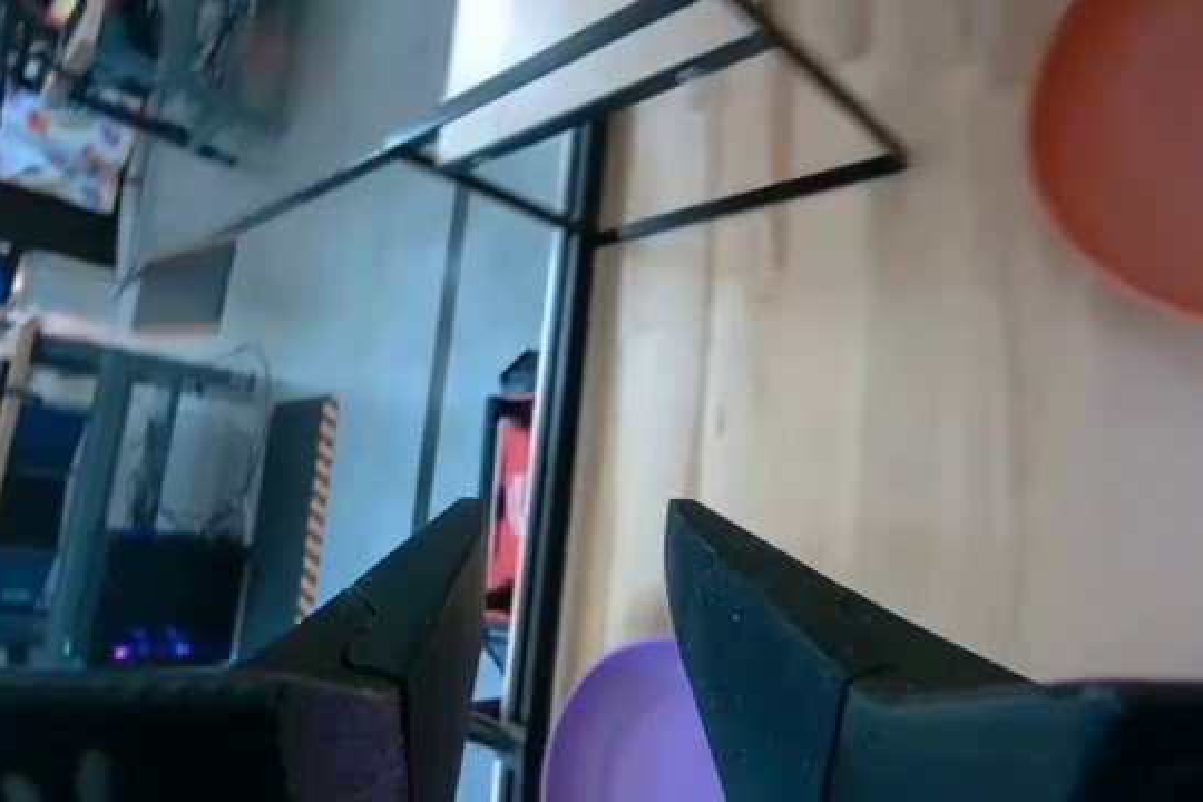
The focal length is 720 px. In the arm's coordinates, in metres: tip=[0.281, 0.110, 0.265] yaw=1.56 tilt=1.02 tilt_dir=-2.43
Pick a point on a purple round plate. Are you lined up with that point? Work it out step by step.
Purple round plate: pixel (631, 754)
Spot straight below the gripper: (1059, 610)
Error right in the picture: about -0.218 m
Error up in the picture: about -0.066 m
Picture right, in the arm's axes = (cos(yaw), sin(yaw)) = (cos(1.56), sin(1.56)) = (0.011, 1.000)
Picture up, in the arm's axes = (-sin(yaw), cos(yaw)) = (-1.000, 0.011)
Move = error right * picture right + error up * picture up = -0.218 * (0.011, 1.000) + (-0.066) * (-1.000, 0.011) = (0.064, -0.219) m
Goal = tip + move = (0.281, 0.110) + (0.064, -0.219) = (0.345, -0.109) m
Length of the move = sqrt(0.064^2 + (-0.219)^2) = 0.228 m
Lined up (within 0.02 m)? 0.228 >= 0.02, so no
